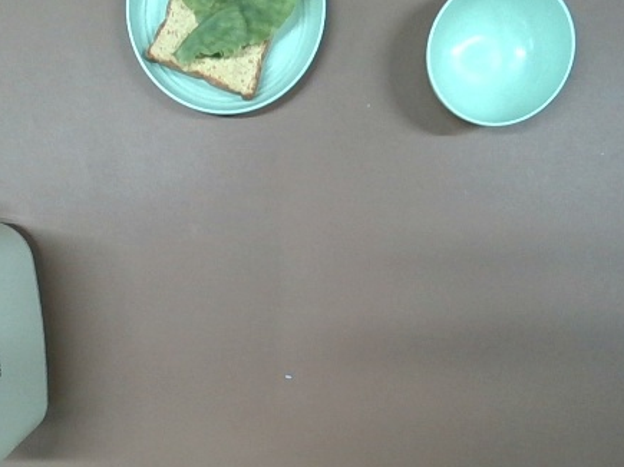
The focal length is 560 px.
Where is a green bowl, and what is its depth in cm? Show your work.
Location: (501, 49)
Opposite edges: (426, 50), (574, 50)
Size in the image = 574 - 426 = 148 px
Physical size ~ 13.5 cm
Depth = focal length * physical size / size in the image = 560 * 13.5 / 148 = 51.1 cm
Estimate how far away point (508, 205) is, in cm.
59.1
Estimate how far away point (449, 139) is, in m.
0.582
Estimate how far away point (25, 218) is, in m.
0.622
